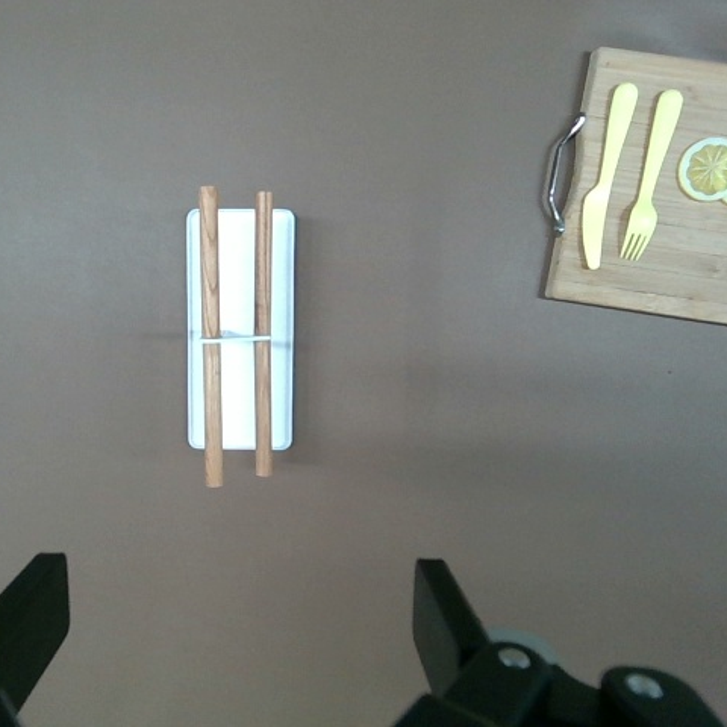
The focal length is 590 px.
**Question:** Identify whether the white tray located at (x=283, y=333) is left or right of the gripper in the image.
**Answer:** right

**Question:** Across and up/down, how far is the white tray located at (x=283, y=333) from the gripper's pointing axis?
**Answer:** right by 1.5 cm, up by 6.1 cm

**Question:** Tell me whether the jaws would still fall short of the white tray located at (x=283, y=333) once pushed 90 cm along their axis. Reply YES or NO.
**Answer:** NO

